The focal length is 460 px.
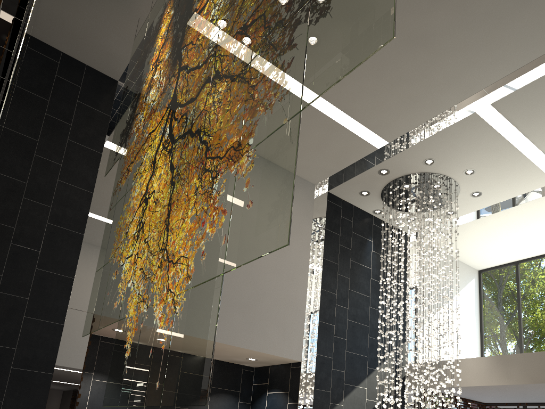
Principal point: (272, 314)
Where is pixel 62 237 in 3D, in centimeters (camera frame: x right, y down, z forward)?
(-244, -89, 533)

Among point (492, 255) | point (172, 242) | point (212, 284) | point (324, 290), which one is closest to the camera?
point (212, 284)

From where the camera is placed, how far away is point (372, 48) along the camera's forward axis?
4.94 ft

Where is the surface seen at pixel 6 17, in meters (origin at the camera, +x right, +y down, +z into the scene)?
(-0.66, -0.73, 1.13)

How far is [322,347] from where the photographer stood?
24.6 feet

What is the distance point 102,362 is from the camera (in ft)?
21.8

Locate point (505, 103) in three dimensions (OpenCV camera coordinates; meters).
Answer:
(2.96, -2.68, 5.82)

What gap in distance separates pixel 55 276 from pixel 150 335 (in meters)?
3.29

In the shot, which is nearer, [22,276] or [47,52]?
[22,276]

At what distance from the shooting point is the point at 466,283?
34.6 feet

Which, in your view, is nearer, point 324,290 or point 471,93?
point 471,93

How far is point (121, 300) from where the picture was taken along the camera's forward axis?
3.12m

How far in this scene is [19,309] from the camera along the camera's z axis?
16.2 feet

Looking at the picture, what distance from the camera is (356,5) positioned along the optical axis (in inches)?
64.6

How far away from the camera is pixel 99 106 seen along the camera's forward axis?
231 inches

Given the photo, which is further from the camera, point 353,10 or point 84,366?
point 84,366

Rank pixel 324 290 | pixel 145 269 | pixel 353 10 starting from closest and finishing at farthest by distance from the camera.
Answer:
pixel 353 10
pixel 145 269
pixel 324 290

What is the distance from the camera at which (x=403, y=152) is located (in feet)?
22.8

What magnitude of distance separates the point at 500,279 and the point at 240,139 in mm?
9888

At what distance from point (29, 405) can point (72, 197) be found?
8.03 ft

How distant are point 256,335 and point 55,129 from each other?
368cm

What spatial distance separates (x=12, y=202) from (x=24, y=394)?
6.93 feet

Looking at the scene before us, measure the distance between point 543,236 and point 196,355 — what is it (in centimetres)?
919
